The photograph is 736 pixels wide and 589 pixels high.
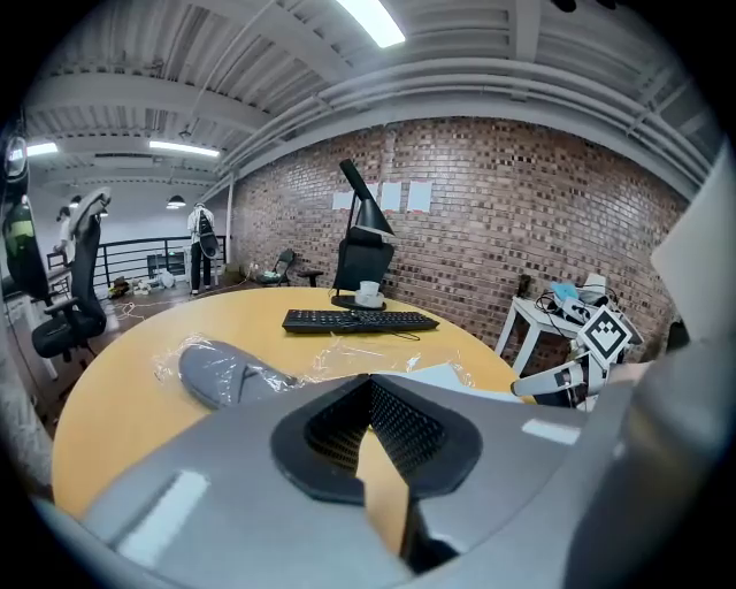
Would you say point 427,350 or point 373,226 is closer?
point 427,350

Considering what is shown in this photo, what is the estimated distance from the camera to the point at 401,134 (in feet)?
4.745

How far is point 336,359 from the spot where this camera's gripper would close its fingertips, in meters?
0.255

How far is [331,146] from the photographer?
1878mm

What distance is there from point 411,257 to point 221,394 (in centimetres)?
169.6

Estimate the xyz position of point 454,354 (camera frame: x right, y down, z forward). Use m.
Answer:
(0.222, 0.159, 0.402)

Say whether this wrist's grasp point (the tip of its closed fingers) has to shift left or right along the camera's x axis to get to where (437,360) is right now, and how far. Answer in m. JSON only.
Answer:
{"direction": "right", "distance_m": 0.155}

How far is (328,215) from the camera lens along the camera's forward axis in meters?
2.082

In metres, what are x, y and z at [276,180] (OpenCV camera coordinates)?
(-1.581, -1.960, 2.510)

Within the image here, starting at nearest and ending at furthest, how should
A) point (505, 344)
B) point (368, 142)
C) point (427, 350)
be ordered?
point (427, 350)
point (505, 344)
point (368, 142)

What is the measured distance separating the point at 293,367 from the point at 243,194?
4.632 meters

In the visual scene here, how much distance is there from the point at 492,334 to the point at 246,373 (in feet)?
5.970

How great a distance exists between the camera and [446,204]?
1.415m

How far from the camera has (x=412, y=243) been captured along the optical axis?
1.642 meters

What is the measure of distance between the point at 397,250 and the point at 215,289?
329.9cm

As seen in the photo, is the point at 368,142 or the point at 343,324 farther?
the point at 368,142

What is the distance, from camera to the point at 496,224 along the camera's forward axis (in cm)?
124.4

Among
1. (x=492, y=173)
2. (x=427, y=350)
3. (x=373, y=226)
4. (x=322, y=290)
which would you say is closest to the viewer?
(x=427, y=350)

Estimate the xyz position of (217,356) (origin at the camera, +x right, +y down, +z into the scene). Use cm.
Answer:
(-25.3, 10.7, 23.1)

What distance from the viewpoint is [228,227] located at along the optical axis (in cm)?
350.7

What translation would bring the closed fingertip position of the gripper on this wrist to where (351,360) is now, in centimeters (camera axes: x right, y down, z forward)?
(-4.1, 8.6, 23.1)

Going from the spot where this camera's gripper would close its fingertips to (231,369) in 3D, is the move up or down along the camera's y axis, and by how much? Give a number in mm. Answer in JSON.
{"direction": "down", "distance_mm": 66}

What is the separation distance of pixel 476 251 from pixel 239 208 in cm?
470.9

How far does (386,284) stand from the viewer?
1850 millimetres

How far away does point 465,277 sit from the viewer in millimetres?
1459

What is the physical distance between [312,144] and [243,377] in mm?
2996

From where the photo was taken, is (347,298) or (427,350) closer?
(427,350)
